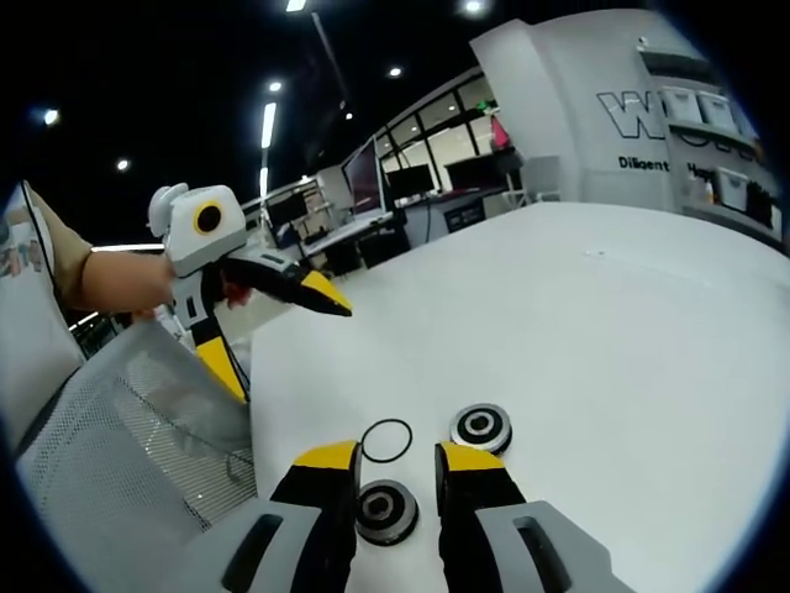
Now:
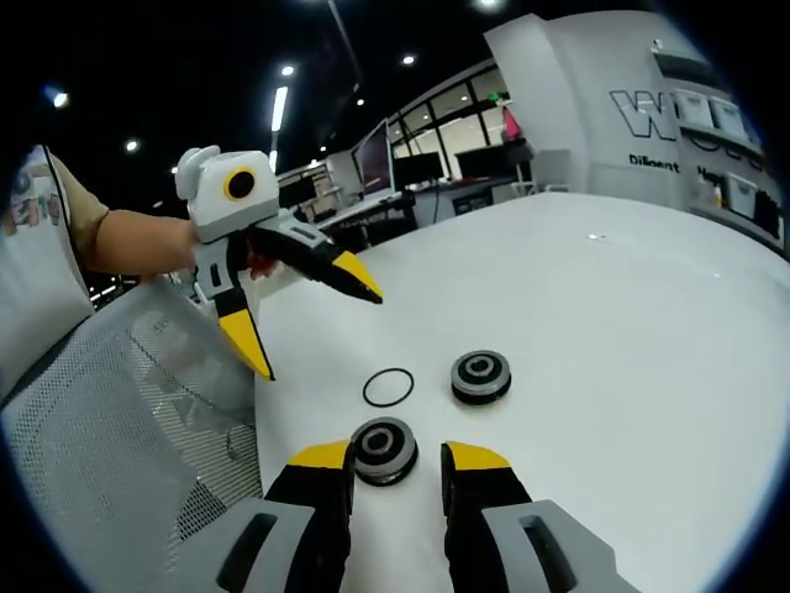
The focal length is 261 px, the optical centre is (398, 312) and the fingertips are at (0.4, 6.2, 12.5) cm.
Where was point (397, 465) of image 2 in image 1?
[398, 529]
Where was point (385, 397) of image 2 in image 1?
[384, 452]
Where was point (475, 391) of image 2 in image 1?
[477, 446]
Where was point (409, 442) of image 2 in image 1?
[409, 506]
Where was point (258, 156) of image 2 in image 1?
[223, 190]
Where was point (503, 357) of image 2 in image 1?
[502, 411]
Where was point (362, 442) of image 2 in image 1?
[362, 506]
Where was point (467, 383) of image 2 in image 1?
[467, 442]
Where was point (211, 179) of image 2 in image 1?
[181, 216]
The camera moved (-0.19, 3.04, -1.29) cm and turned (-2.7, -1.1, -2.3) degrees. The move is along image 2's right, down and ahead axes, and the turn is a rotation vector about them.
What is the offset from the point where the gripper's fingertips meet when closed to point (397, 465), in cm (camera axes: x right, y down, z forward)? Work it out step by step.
In image 1: (398, 529)
Lens distortion: too large to triangulate
Depth ≈ 12.6 cm
Right of the camera ≈ -0.1 cm
Down from the camera ≈ 8.4 cm
From the fingertips = (right, down, depth) - fingertips = (-0.1, 8.4, 12.6) - (0.4, 6.2, 12.5) = (-0.5, 2.2, 0.1) cm
Is that point where the fingertips would close? no
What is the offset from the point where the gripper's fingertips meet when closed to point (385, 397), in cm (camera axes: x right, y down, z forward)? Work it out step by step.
In image 1: (384, 452)
Lens distortion: too large to triangulate
Depth ≈ 19.7 cm
Right of the camera ≈ -1.0 cm
Down from the camera ≈ 6.7 cm
From the fingertips = (right, down, depth) - fingertips = (-1.0, 6.7, 19.7) - (0.4, 6.2, 12.5) = (-1.4, 0.5, 7.2) cm
Is that point where the fingertips would close? no
